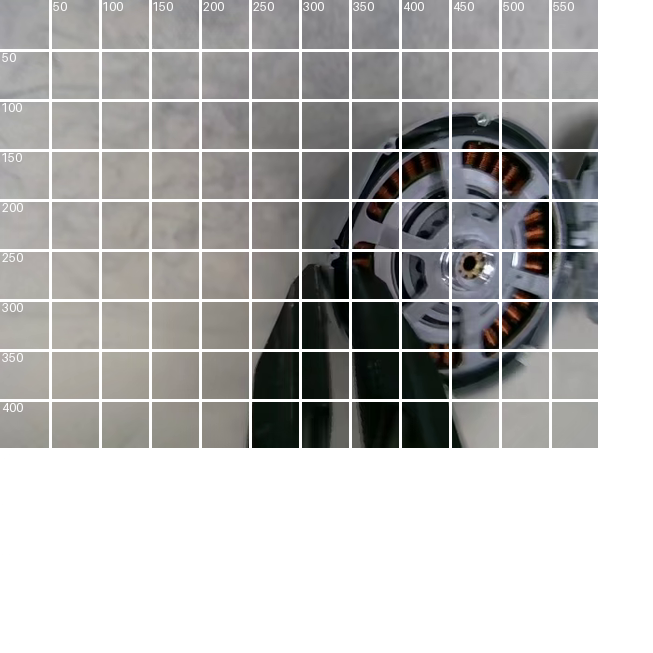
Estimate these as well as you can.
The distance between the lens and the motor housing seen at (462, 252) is 10.3 cm.
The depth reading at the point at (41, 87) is 9.7 cm.
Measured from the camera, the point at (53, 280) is 10.4 cm away.
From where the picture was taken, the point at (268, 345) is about 7.3 cm away.
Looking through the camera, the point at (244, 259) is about 12.0 cm away.
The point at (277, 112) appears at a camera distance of 11.8 cm.
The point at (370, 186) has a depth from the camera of 10.1 cm.
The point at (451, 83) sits 13.8 cm from the camera.
